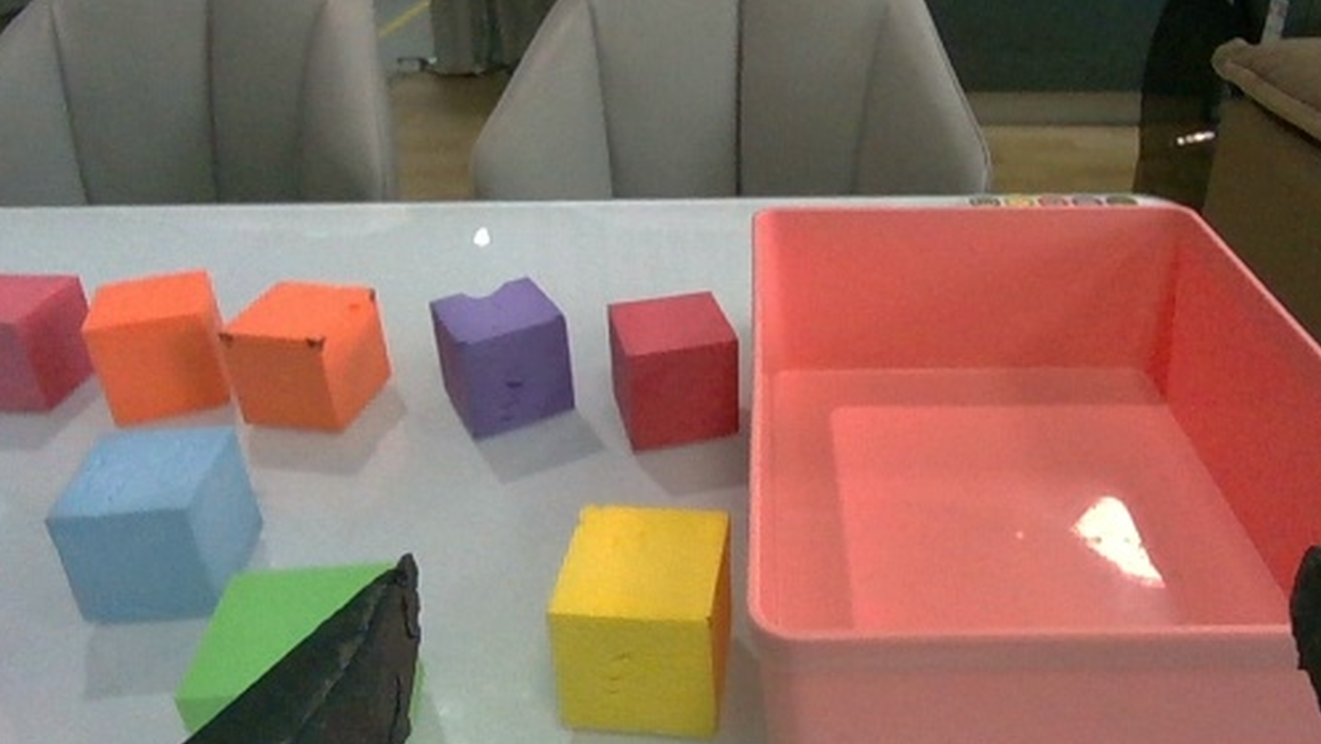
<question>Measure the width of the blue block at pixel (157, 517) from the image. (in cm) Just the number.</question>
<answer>9.2</answer>
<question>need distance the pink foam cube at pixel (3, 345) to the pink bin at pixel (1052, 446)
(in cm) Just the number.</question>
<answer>58.6</answer>
